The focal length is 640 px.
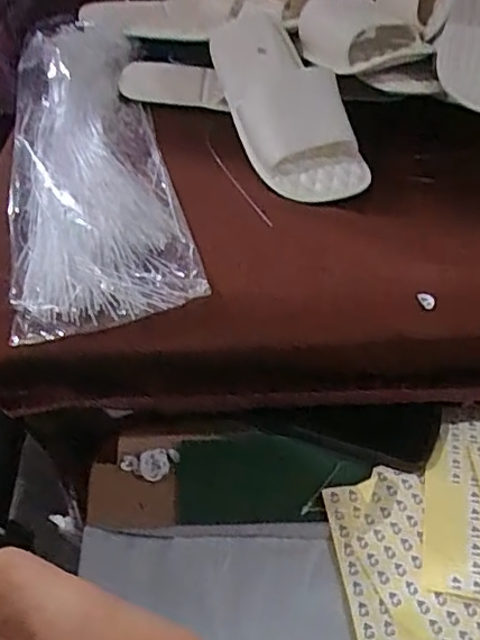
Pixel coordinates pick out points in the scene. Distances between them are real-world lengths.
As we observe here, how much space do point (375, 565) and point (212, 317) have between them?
0.690ft

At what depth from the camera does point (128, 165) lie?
0.592 m

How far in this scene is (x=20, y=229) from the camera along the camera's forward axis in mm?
510

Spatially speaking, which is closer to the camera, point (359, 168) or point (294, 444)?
point (294, 444)

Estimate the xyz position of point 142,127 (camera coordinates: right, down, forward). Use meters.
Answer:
(-0.102, -0.203, 0.689)

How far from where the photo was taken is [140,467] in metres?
0.494

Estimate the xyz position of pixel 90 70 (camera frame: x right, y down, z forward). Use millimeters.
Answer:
(-169, -281, 740)

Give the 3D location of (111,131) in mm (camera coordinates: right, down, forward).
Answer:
(-127, -186, 647)

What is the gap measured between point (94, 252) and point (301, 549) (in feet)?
0.861

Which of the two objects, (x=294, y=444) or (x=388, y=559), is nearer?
(x=388, y=559)

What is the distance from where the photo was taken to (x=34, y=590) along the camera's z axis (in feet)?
0.980

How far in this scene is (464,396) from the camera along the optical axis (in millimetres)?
489

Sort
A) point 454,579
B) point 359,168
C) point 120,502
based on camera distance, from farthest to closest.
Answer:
point 359,168 > point 120,502 > point 454,579

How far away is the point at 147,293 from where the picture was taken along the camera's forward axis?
1.480 ft

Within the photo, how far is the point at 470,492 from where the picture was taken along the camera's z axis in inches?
18.56

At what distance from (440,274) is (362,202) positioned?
11.2 cm

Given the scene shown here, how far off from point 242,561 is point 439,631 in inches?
5.44

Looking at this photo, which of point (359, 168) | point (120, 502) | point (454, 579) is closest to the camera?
point (454, 579)

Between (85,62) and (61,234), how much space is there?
1.121 ft

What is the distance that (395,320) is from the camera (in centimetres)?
49.6

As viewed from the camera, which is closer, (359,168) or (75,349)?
(75,349)

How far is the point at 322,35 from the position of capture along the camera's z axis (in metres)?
0.632

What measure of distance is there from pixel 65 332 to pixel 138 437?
0.122 meters
